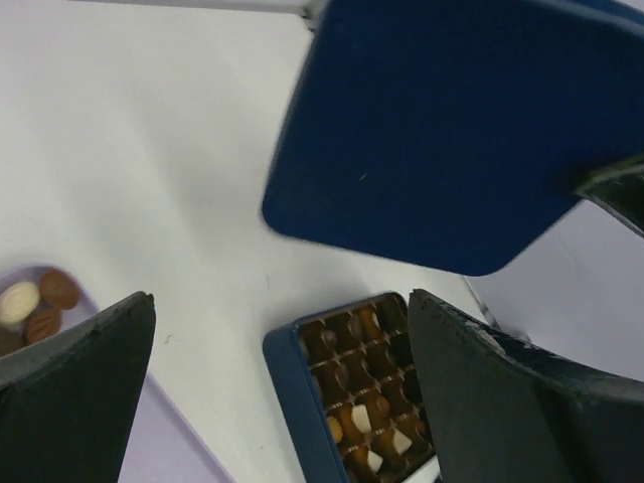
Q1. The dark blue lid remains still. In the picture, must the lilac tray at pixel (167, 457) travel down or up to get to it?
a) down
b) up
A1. b

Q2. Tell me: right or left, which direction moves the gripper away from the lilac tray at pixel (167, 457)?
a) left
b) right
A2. b

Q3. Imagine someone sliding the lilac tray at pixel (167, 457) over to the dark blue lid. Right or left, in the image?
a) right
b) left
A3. a

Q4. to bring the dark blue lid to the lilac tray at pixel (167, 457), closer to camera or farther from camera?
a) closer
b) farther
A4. b

